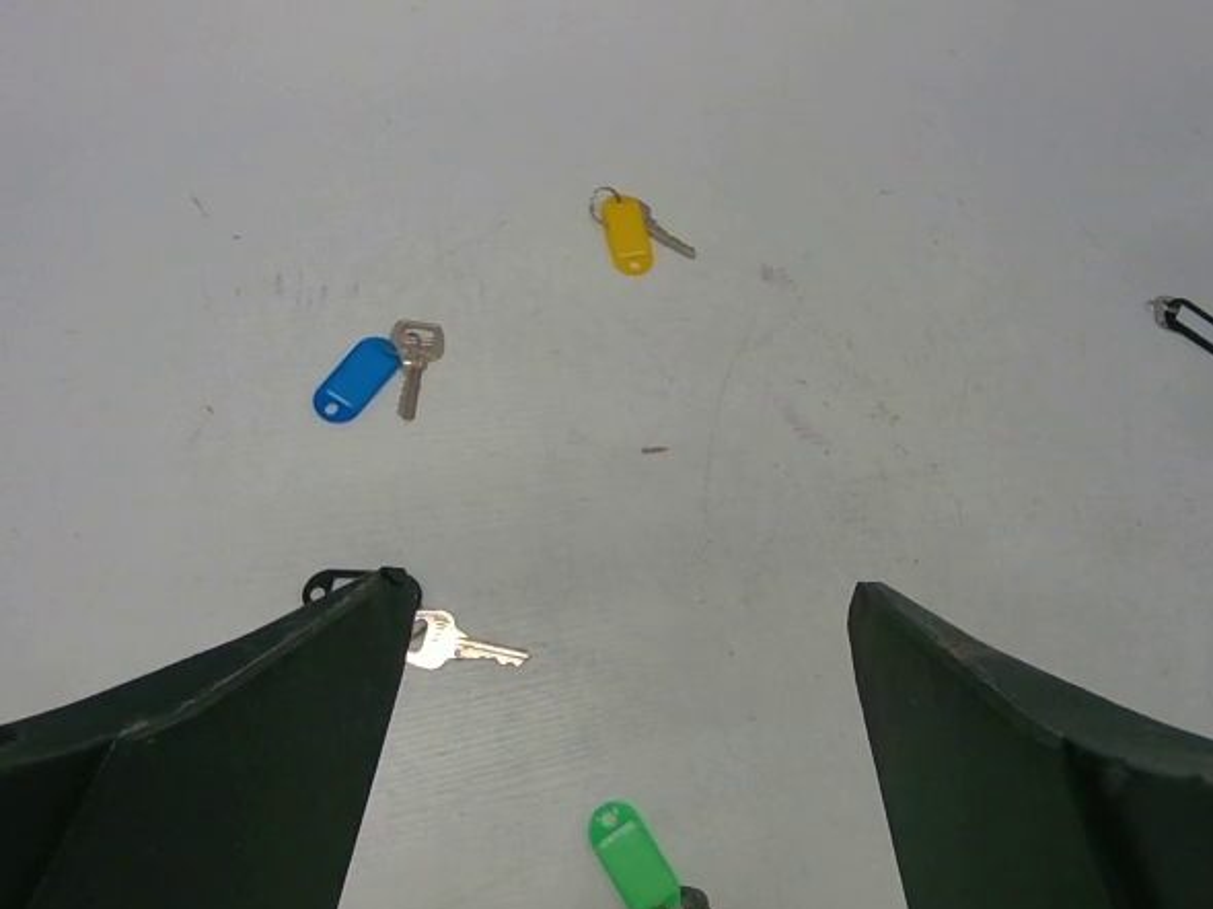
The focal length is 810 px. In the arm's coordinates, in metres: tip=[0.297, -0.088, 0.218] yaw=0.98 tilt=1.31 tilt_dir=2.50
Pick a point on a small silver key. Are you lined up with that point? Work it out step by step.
Small silver key: pixel (440, 642)
Going straight down, the gripper lands at: (555, 743)
Offset right in the image ≈ -0.051 m
Offset up in the image ≈ 0.040 m
Image right, in the arm's axes = (cos(yaw), sin(yaw)) = (cos(0.98), sin(0.98)) = (0.557, 0.830)
Image up, in the arm's axes = (-sin(yaw), cos(yaw)) = (-0.830, 0.557)
Move = offset right · image right + offset up · image up = -0.051 · (0.557, 0.830) + 0.040 · (-0.830, 0.557) = (-0.062, -0.020) m
Goal = tip + move = (0.297, -0.088) + (-0.062, -0.020) = (0.235, -0.108) m
Length of the move = √((-0.062)² + (-0.020)²) = 0.065 m
Lined up (within 0.02 m)? 0.065 ≥ 0.02, so no
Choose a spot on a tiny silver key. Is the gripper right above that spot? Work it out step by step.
Tiny silver key: pixel (418, 340)
Going straight down, the gripper lands at: (555, 743)
Offset right in the image ≈ -0.078 m
Offset up in the image ≈ 0.185 m
Image right, in the arm's axes = (cos(yaw), sin(yaw)) = (cos(0.98), sin(0.98)) = (0.557, 0.830)
Image up, in the arm's axes = (-sin(yaw), cos(yaw)) = (-0.830, 0.557)
Move = offset right · image right + offset up · image up = -0.078 · (0.557, 0.830) + 0.185 · (-0.830, 0.557) = (-0.197, 0.038) m
Goal = tip + move = (0.297, -0.088) + (-0.197, 0.038) = (0.100, -0.050) m
Length of the move = √((-0.197)² + 0.038²) = 0.201 m
Lined up (within 0.02 m)? 0.201 ≥ 0.02, so no
